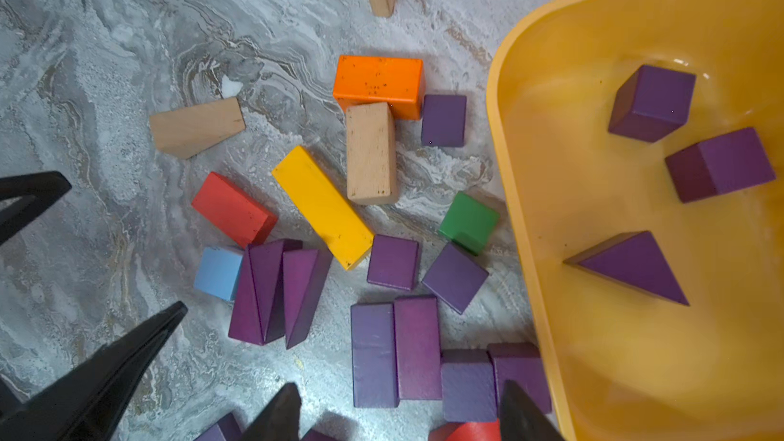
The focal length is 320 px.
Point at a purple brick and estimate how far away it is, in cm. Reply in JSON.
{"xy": [456, 277], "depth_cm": 19.3}
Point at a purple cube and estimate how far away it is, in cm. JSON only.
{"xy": [650, 111], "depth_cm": 18.3}
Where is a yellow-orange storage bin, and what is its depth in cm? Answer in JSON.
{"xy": [705, 396], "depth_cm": 18.6}
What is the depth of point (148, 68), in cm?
28.8
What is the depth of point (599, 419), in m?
0.194
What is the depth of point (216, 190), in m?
0.244
